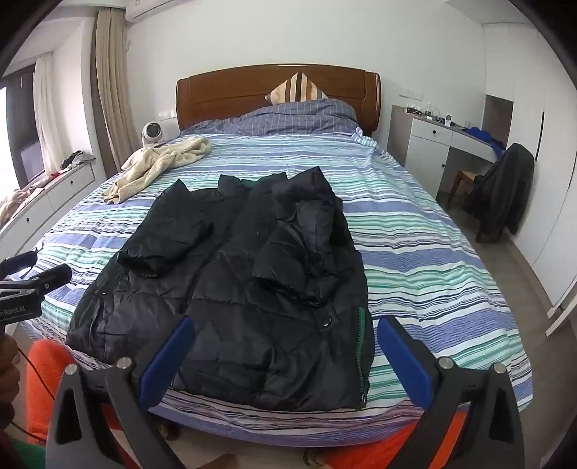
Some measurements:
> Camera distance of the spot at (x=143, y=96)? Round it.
1.6 m
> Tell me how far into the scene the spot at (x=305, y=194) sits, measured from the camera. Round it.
0.4 m
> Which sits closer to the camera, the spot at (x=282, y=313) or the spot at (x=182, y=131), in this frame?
the spot at (x=282, y=313)
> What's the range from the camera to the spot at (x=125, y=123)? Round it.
1.7 m
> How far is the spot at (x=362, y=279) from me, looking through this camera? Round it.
0.3 m
